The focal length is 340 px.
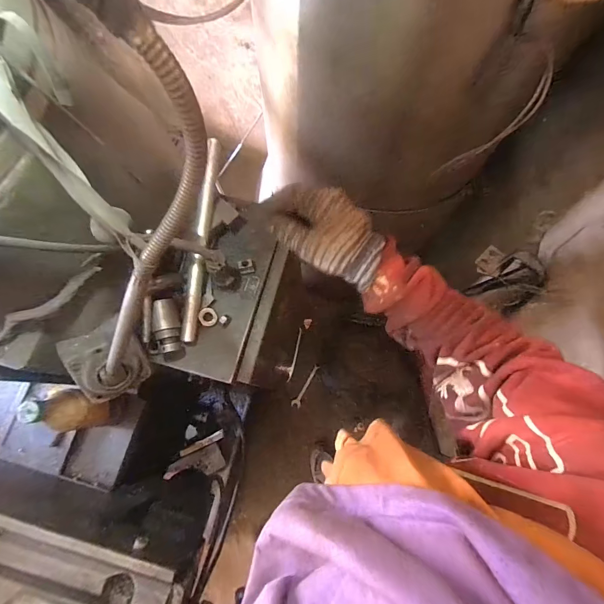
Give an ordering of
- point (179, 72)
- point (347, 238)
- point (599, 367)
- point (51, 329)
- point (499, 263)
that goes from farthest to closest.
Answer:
point (499, 263) → point (599, 367) → point (51, 329) → point (347, 238) → point (179, 72)

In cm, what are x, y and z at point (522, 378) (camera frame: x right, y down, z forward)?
(22.2, 7.7, 34.1)

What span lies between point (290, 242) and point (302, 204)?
0.150ft

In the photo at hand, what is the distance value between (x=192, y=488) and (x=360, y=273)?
0.816 metres

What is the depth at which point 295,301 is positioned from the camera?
1445 mm

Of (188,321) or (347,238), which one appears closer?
(347,238)

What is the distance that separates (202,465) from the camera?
3.747 ft

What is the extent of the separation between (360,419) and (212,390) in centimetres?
57.6

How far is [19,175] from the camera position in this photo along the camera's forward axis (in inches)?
11.68

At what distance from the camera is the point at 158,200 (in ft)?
1.846

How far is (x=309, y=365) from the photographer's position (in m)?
1.395

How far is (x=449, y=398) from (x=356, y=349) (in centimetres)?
94.1

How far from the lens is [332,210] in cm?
37.4

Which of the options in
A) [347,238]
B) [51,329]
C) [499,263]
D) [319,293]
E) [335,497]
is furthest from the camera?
[319,293]

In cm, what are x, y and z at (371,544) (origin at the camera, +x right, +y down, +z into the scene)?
(4.5, 15.6, 21.9)

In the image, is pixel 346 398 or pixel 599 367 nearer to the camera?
pixel 599 367

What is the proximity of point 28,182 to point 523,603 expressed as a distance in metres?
0.450

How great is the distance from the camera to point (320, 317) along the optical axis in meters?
1.424

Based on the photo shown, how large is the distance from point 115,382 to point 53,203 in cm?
23.3

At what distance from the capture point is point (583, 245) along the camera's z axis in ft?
1.983

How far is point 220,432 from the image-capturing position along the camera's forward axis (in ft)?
3.864

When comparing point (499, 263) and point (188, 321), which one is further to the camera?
point (499, 263)

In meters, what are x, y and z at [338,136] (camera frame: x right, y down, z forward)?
(0.072, -0.323, 0.661)
